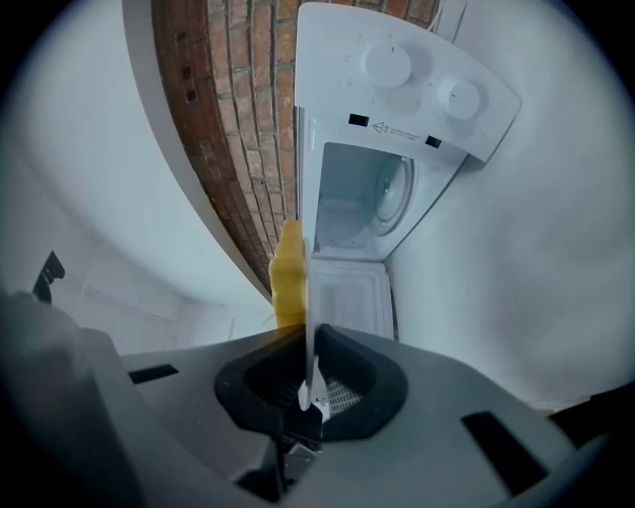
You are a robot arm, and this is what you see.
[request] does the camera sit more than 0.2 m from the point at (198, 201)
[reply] Yes
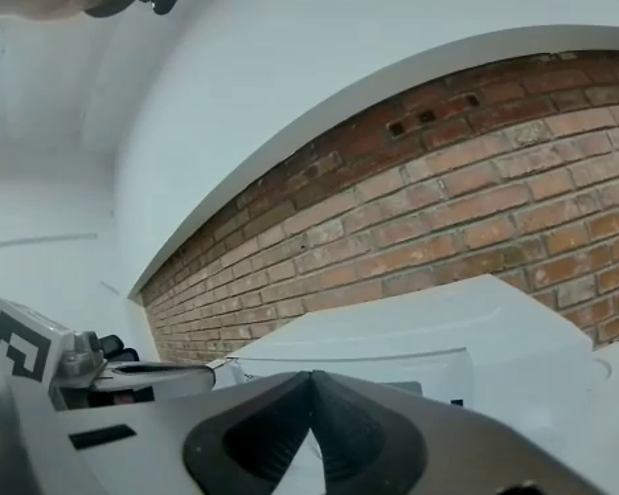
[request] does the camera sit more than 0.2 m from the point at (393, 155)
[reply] Yes
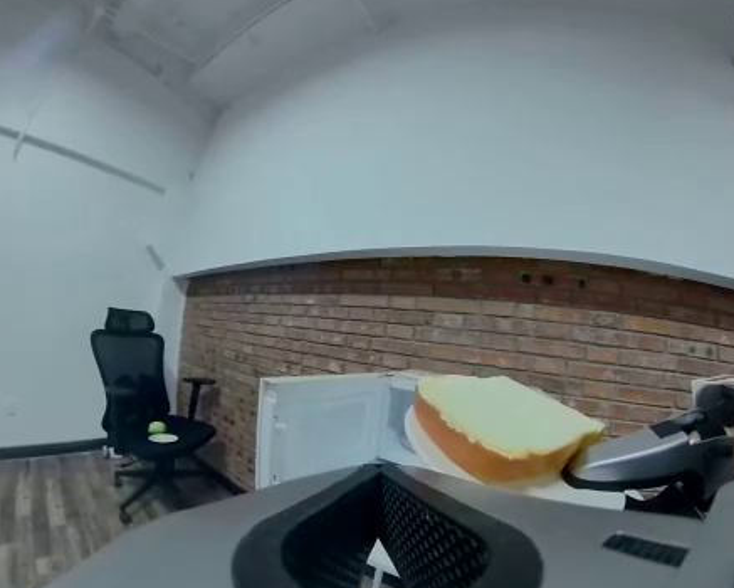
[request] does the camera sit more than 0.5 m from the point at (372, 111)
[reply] Yes
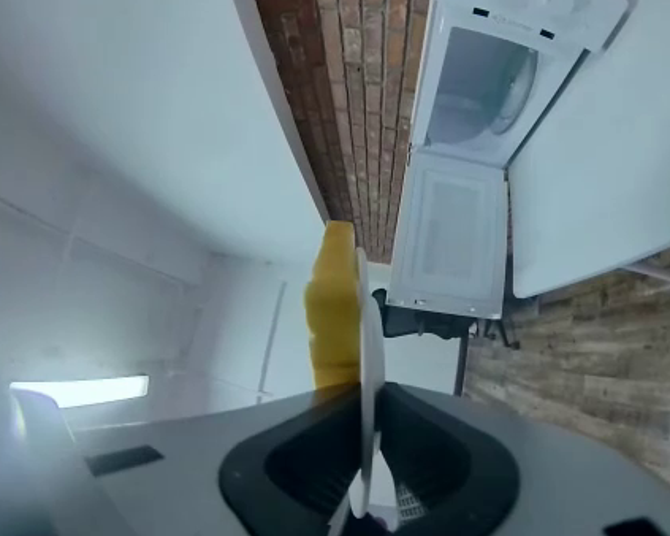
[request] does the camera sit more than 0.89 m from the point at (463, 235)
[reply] No
